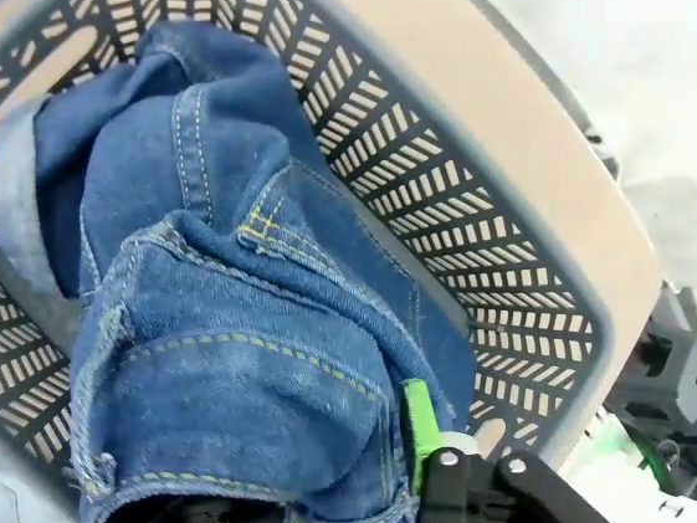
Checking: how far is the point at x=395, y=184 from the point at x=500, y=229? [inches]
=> 2.5 in
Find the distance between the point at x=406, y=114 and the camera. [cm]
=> 18.8 cm
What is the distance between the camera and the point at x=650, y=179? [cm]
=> 139.4 cm
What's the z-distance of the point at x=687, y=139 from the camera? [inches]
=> 44.9 in
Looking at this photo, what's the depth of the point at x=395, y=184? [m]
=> 0.245 m
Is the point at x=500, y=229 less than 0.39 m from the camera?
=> Yes
